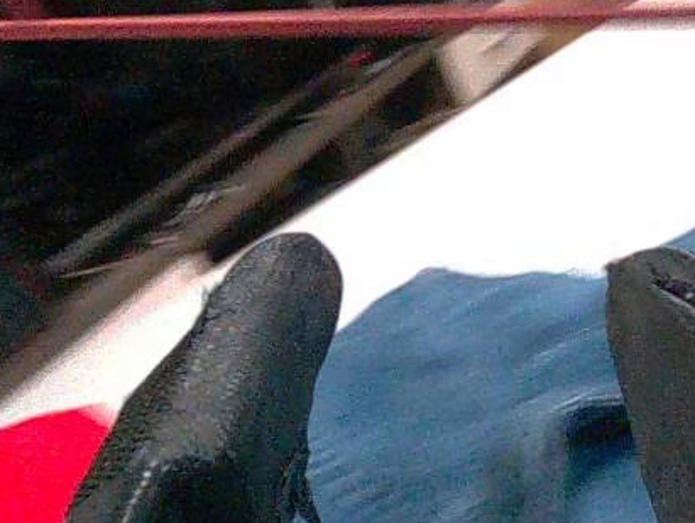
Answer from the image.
Q1. Find the depth of the point at pixel 438,456. Give it in cm. Just the number.
A1. 20.2

Q2. Work out how far the point at pixel 438,456 is from the spot at 570,192. Give it in cm. Just the number.
A2. 31.7

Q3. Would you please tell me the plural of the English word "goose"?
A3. Geese

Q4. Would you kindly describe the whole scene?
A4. Two dark gripper fingers reach in from the bottom of the view, with crumpled blue fabric between them on a bright white surface. Something bright red is at the lower left, and a reddish bar runs across the top. The background beyond the white surface is dark and blurry.

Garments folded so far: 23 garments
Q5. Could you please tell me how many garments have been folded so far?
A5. 23 garments

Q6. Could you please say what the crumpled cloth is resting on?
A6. A bright white surface

Q7. Distance, the spot at 247,417 to the spot at 484,444 (cm)? Just the number.
A7. 14.2

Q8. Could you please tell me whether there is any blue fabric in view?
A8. Yes, there is.

